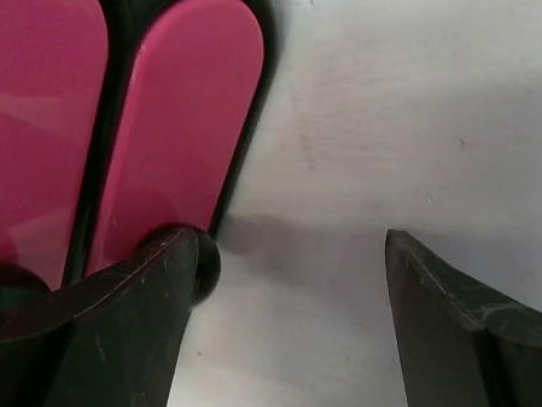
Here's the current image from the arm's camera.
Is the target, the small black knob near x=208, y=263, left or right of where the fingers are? left
